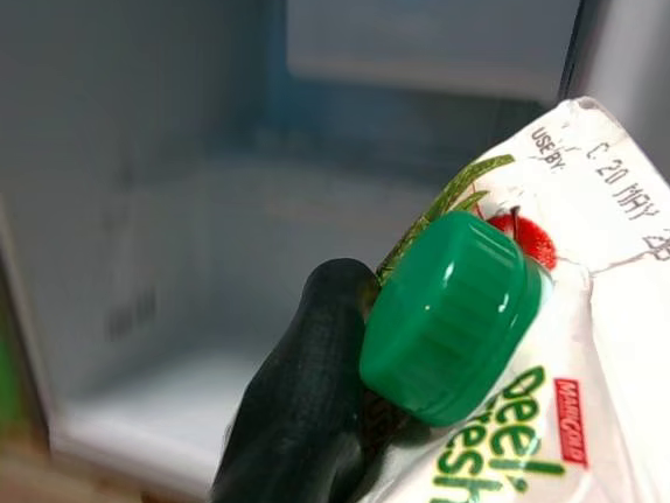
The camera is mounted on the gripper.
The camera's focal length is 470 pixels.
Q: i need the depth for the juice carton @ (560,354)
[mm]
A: roughly 61 mm
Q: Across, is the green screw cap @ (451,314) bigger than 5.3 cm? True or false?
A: false
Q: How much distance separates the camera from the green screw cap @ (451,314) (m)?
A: roughly 0.06 m
